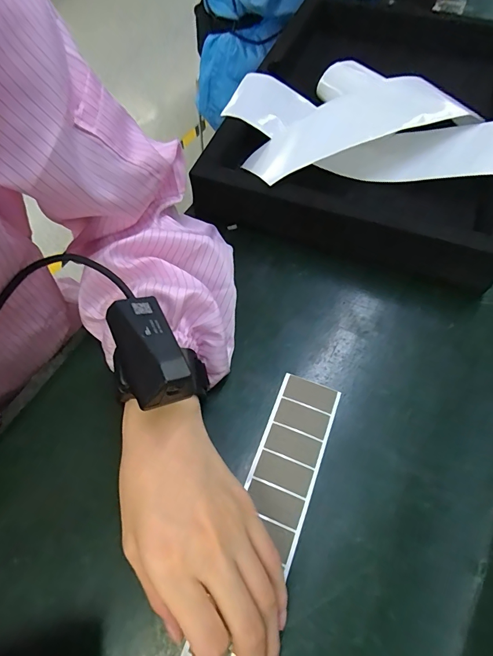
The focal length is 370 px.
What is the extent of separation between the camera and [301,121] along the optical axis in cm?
41.4

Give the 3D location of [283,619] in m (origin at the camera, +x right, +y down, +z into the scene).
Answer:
(0.021, 0.171, 0.215)

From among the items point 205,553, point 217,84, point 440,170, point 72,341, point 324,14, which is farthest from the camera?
point 217,84

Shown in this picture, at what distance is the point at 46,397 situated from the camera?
295 millimetres

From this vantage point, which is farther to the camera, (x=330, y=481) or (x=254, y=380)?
(x=254, y=380)

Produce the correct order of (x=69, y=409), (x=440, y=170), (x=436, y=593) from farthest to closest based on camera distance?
(x=440, y=170) > (x=69, y=409) > (x=436, y=593)

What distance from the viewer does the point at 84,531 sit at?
0.255 meters

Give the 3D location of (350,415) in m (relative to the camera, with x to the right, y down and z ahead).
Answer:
(0.081, 0.070, 0.296)

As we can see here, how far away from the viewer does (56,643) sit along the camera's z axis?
22.3 cm

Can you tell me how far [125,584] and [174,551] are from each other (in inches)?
3.19

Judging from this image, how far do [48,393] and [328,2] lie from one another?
0.647m

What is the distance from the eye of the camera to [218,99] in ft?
2.862

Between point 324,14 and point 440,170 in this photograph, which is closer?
point 440,170

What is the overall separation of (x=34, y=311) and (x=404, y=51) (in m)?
0.600

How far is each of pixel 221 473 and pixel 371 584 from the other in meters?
0.122

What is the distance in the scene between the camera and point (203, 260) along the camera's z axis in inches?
11.77

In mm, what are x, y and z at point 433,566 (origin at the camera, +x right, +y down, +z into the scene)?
(122, 156, 243)

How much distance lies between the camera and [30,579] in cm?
24.2

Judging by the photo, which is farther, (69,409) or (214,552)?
(69,409)

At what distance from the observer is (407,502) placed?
26.4 centimetres

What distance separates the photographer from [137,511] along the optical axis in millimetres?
209

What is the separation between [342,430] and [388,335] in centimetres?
9.6

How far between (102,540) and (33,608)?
5.5 centimetres
